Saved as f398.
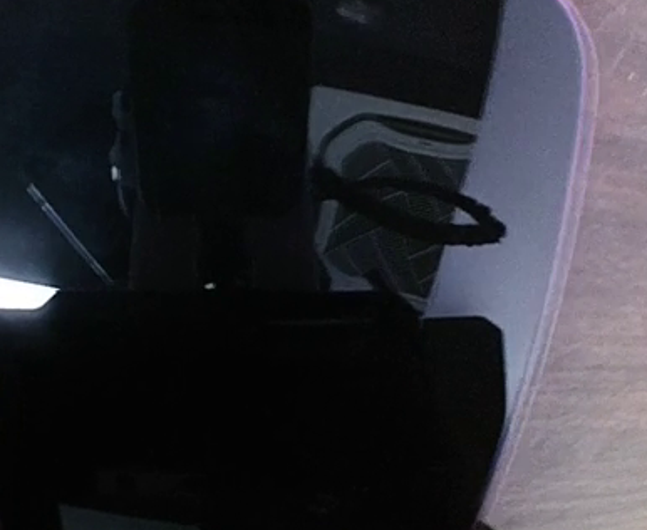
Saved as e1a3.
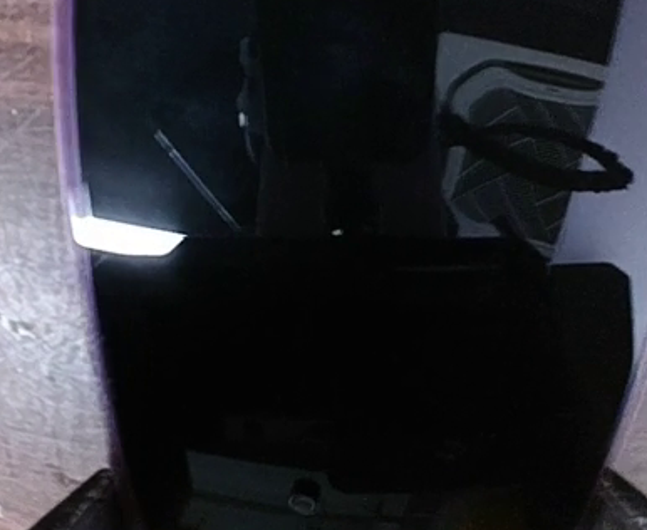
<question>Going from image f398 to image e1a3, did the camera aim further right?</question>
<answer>no</answer>
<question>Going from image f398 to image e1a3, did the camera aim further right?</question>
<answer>no</answer>
